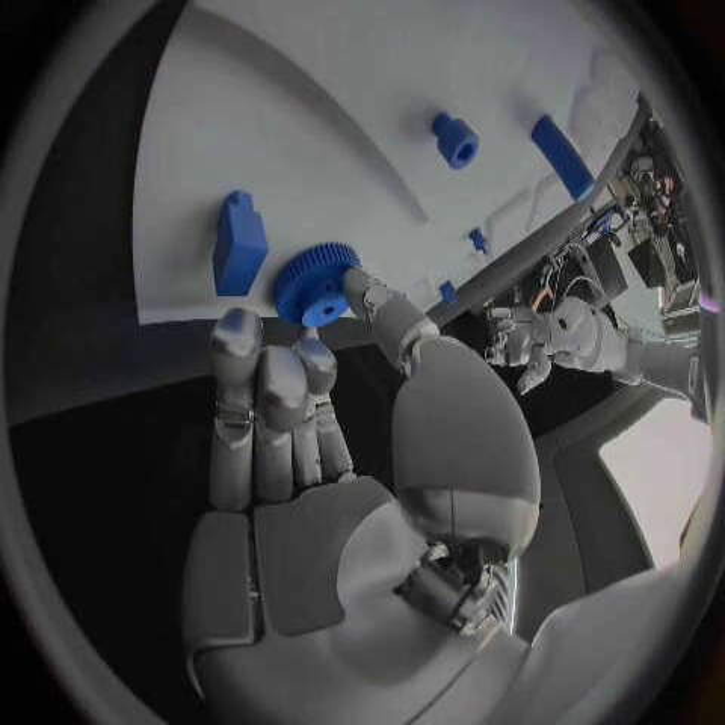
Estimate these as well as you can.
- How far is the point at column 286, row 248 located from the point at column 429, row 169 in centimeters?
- 8.2 cm
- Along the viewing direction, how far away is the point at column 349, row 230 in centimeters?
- 11.2 cm
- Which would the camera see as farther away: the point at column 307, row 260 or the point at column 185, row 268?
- The point at column 307, row 260
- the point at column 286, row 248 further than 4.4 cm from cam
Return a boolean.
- True
